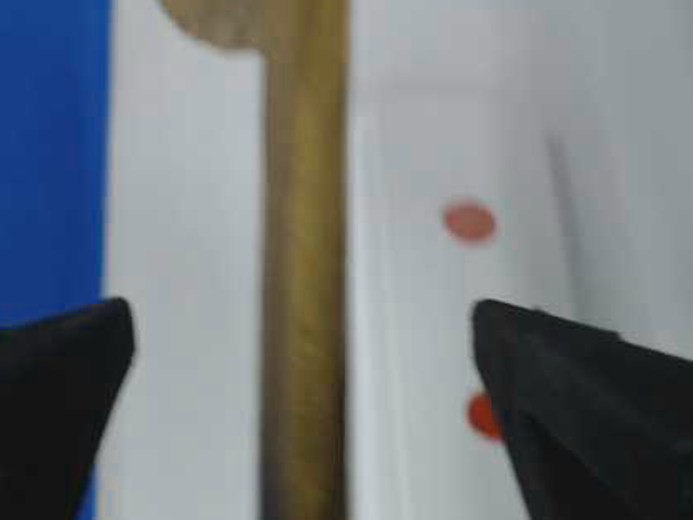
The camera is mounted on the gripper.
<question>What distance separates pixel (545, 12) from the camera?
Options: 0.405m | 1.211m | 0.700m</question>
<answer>0.405m</answer>
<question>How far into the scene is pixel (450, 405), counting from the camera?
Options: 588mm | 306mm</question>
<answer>306mm</answer>
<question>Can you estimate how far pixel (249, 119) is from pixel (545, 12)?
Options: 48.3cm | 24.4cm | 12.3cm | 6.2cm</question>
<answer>12.3cm</answer>
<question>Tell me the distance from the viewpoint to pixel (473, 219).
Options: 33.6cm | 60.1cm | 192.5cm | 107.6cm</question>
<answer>33.6cm</answer>
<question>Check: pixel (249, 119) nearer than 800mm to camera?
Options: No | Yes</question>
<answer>Yes</answer>
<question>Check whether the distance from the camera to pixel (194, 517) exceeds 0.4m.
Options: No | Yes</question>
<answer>No</answer>
